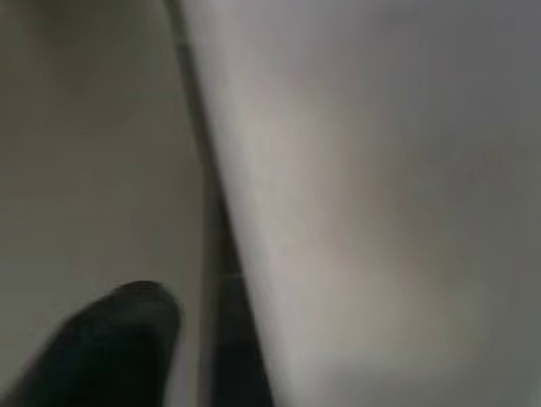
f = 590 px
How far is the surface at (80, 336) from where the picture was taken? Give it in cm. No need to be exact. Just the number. 8
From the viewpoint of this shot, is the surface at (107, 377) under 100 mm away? Yes.
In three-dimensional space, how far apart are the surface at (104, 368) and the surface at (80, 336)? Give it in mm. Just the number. 6
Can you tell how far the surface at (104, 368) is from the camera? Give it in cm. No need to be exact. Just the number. 7
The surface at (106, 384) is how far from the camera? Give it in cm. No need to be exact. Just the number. 7
